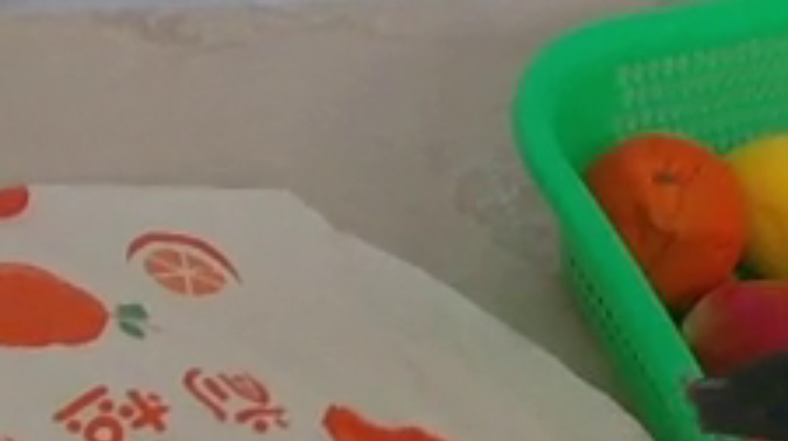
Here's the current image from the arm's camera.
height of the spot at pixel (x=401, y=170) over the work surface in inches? About 0.0 in.
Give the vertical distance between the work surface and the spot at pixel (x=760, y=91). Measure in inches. About 2.4 in.
